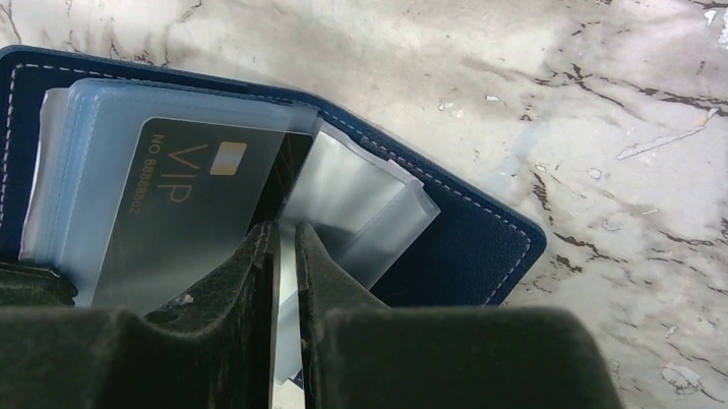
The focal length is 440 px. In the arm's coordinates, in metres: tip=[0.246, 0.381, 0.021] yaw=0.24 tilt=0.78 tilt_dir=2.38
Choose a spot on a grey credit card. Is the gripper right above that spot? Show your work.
Grey credit card: pixel (202, 163)
Where the gripper would land: (297, 225)
Gap right in the image ≈ -0.006 m
Gap up in the image ≈ 0.029 m
Image right, in the arm's axes = (cos(yaw), sin(yaw)) = (cos(0.24), sin(0.24)) = (0.971, 0.238)
Image up, in the arm's axes = (-sin(yaw), cos(yaw)) = (-0.238, 0.971)
Move = gap right × image right + gap up × image up = -0.006 × (0.971, 0.238) + 0.029 × (-0.238, 0.971) = (-0.013, 0.027) m
Goal = tip + move = (0.246, 0.381) + (-0.013, 0.027) = (0.233, 0.408) m
Distance to move = √((-0.013)² + 0.027²) = 0.030 m
Lined up (within 0.02 m)? 0.030 ≥ 0.02, so no
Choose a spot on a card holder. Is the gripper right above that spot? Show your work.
Card holder: pixel (463, 266)
Where the gripper would land: (297, 225)
Gap right in the image ≈ 0.057 m
Gap up in the image ≈ 0.000 m
Image right, in the arm's axes = (cos(yaw), sin(yaw)) = (cos(0.24), sin(0.24)) = (0.971, 0.238)
Image up, in the arm's axes = (-sin(yaw), cos(yaw)) = (-0.238, 0.971)
Move = gap right × image right + gap up × image up = 0.057 × (0.971, 0.238) + 0.000 × (-0.238, 0.971) = (0.055, 0.014) m
Goal = tip + move = (0.246, 0.381) + (0.055, 0.014) = (0.301, 0.395) m
Distance to move = √(0.055² + 0.014²) = 0.057 m
Lined up (within 0.02 m)? 0.057 ≥ 0.02, so no
